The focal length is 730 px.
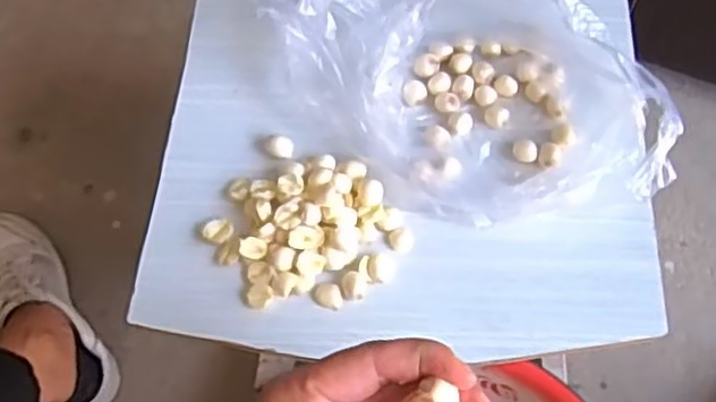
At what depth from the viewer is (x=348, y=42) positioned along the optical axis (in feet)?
1.630

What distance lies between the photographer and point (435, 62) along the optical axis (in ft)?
1.661

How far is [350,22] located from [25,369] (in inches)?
16.33

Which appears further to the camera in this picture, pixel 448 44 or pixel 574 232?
pixel 448 44

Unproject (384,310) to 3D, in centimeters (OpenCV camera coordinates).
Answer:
(1.9, 6.7, 46.7)

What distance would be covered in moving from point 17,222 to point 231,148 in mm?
432

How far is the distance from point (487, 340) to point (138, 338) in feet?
1.541

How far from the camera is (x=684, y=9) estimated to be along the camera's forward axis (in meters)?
0.709

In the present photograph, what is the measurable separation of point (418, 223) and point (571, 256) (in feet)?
0.331

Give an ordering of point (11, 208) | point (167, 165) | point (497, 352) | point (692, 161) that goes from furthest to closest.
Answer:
point (11, 208) → point (692, 161) → point (167, 165) → point (497, 352)

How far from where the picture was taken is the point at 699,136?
819mm

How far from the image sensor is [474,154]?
49.6 centimetres

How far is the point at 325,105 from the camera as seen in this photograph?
496 millimetres

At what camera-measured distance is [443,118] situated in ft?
1.637

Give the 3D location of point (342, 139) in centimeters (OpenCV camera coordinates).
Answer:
(-0.9, -4.2, 49.3)

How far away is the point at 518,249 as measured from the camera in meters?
0.466

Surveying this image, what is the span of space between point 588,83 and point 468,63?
0.085 meters

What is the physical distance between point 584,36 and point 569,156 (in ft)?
0.261

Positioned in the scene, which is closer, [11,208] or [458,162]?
[458,162]

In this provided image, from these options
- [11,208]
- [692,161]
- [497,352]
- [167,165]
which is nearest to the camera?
[497,352]

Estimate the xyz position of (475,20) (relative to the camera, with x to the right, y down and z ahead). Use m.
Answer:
(0.084, -0.129, 0.504)

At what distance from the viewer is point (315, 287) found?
469 mm

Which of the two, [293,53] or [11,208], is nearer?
[293,53]
